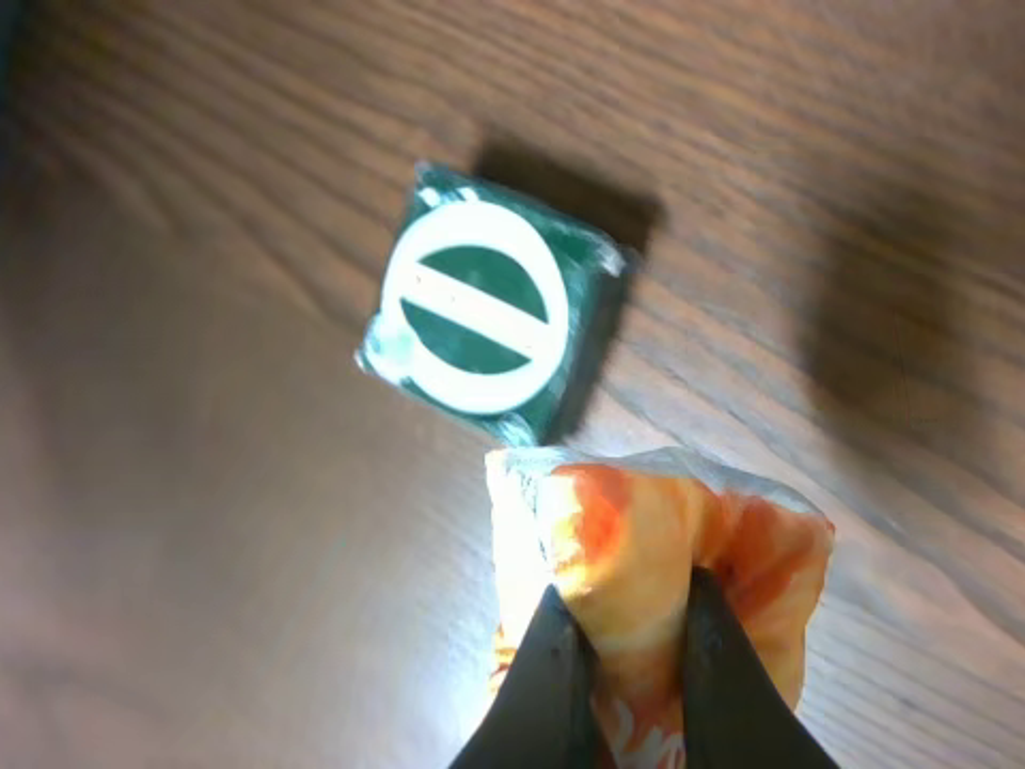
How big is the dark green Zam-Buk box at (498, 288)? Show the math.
Actual size ≈ 6.2 cm
Opposite edges: (458, 416), (527, 198)
Size in the image = √((527 - 458)² + (416 - 198)²) = 229 px
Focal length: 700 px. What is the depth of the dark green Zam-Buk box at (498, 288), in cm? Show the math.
Depth = focal length × actual size / size in the image = 700 × 6.2 / 229 = 19.0 cm
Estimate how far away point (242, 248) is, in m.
0.243
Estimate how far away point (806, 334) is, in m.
0.183
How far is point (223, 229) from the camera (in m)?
0.245
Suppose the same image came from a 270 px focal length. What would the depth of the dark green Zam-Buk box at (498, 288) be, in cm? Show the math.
Depth = focal length × actual size / size in the image = 270 × 6.2 / 229 = 7.3 cm
